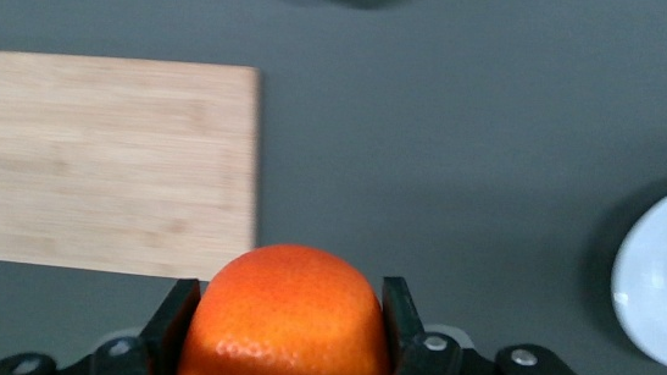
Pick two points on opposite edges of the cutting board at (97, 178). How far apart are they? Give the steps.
Physical span ≈ 24.0 cm
Edges: (92, 268), (105, 57)
Span in pixels = √((105 − 92)² + (268 − 57)²) = 211 px
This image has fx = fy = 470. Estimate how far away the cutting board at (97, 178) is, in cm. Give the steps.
Depth = focal length × physical span / span in pixels = 470 × 24.0 / 211 = 53.5 cm
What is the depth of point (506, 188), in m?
0.491
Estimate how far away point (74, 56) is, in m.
0.484
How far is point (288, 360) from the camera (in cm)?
12.2
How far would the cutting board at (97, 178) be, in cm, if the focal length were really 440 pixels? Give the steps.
Depth = focal length × physical span / span in pixels = 440 × 24.0 / 211 = 50.0 cm
